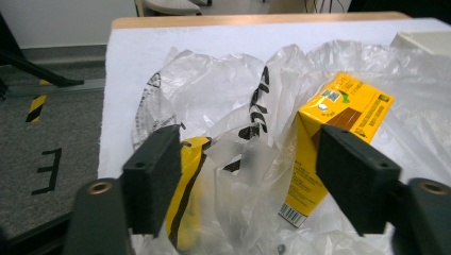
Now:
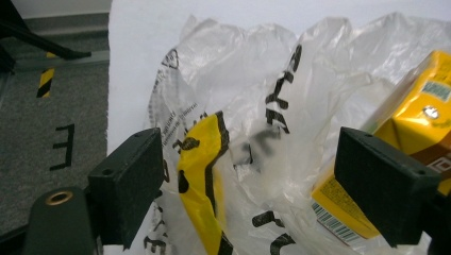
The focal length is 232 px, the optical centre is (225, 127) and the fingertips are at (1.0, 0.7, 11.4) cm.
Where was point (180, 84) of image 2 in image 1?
[162, 100]
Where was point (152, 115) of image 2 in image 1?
[139, 124]
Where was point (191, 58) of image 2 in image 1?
[171, 80]
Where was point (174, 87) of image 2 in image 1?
[157, 103]
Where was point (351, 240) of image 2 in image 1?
[297, 221]
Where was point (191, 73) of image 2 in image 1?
[171, 91]
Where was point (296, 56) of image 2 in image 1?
[265, 73]
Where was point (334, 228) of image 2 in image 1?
[284, 213]
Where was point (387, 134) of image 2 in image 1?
[298, 122]
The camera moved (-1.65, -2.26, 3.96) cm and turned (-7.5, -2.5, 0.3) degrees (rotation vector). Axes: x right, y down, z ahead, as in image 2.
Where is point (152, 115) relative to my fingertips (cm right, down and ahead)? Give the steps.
In image 1: (139, 124)
Lens distortion: small
Without the rotation = (139, 124) rotated by (7.5, 2.5, -0.3) degrees = (149, 94)
Parallax in y = 94 - 115 = -21 px
Pixels from centre = 94 - 127 = -33 px
Depth = (focal length * move down - pixels from centre * move ahead) / parallax = (232 * (-2.26) - (-33) * 3.96) / (-21) = (-524.32 - (-130.68)) / (-21) = -393.64 / (-21) = 18.7 cm
Right of the camera = (x - centre x) * depth / focal length = (152 - 225) * 18.7 / 232 = -5.9 cm
Down from the camera = (y - centre y) * depth / focal length = (115 - 127) * 18.7 / 232 = -1.0 cm
Offset = (right, down, depth) - fingertips = (-5.9, -1.0, 18.7) - (1.0, 0.7, 11.4) = (-6.9, -1.7, 7.3) cm
Between the fingers? no
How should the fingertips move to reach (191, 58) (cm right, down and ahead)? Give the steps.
In image 1: (171, 80)
Lens distortion: small
Without the rotation = (171, 80) rotated by (7.5, 2.5, -0.3) degrees = (180, 48)
Parallax in x = 180 - 191 = -11 px
Pixels from centre = 180 - 225 = -45 px
Depth = (focal length * move right - pixels from centre * move ahead) / parallax = (232 * (-1.65) - (-45) * 3.96) / (-11) = (-382.8 - (-178.2)) / (-11) = -204.6 / (-11) = 18.6 cm
Right of the camera = (x - centre x) * depth / focal length = (191 - 225) * 18.6 / 232 = -2.7 cm
Down from the camera = (y - centre y) * depth / focal length = (58 - 127) * 18.6 / 232 = -5.5 cm
Offset = (right, down, depth) - fingertips = (-2.7, -5.5, 18.6) - (1.0, 0.7, 11.4) = (-3.7, -6.2, 7.2) cm
Between the fingers? no
